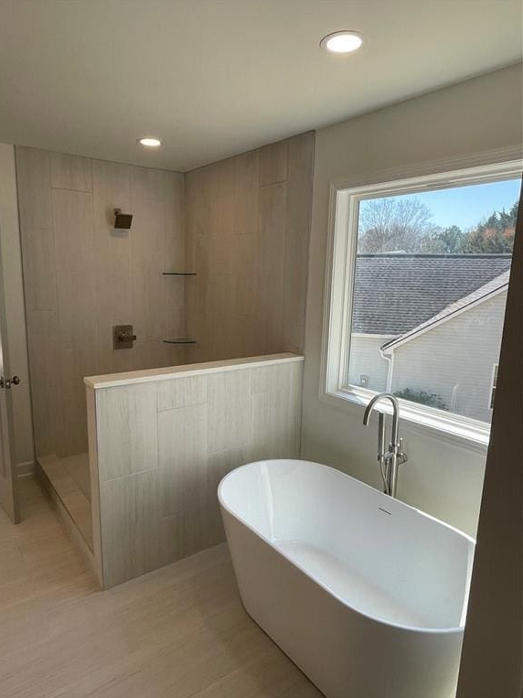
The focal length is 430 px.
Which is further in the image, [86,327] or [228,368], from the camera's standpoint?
[86,327]

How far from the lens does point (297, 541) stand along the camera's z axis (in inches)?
94.5

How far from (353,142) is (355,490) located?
1829 mm

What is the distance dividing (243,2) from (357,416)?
6.35 ft

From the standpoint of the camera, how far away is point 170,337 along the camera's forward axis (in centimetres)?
383

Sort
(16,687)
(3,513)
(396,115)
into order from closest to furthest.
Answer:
(16,687) → (396,115) → (3,513)

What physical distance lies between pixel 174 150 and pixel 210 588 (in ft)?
8.86

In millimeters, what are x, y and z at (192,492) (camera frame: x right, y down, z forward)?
(-390, 810, 2449)

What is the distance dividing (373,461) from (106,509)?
1.43m

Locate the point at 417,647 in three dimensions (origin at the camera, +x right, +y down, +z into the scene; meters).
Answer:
(0.49, 0.93, 1.36)

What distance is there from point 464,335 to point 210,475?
1547mm

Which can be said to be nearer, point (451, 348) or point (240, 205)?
point (451, 348)

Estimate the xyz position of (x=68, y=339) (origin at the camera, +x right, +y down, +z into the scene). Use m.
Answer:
(-1.48, -0.07, 3.32)

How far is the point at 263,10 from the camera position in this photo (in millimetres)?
1329

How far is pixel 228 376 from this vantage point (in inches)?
96.6

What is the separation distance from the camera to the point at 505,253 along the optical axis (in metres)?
1.87

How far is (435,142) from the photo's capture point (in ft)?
6.44

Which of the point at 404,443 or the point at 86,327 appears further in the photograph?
the point at 86,327

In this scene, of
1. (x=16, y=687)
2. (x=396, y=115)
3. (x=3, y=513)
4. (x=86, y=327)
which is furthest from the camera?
(x=86, y=327)

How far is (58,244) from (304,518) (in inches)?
100.0

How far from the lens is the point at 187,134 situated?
257 centimetres

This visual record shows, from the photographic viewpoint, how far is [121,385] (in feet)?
6.84

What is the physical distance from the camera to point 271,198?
284 cm
